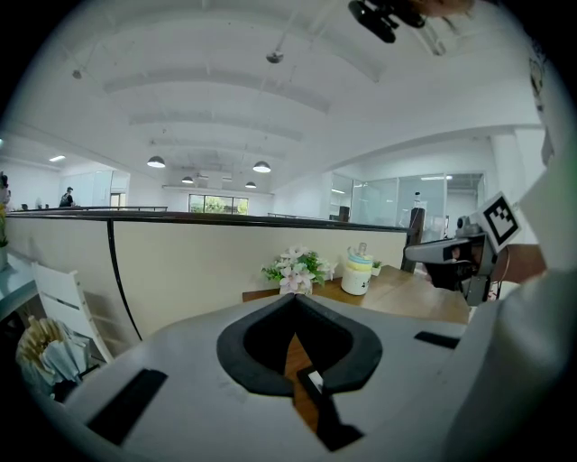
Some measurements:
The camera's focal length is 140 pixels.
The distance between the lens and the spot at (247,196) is 16.8 ft.
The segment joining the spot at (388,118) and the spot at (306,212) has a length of 9.9 ft.
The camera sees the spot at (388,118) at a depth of 5.0 ft.
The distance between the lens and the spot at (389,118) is 4.9 ft.
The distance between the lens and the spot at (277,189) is 17.2 ft.
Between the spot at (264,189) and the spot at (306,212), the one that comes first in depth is the spot at (306,212).
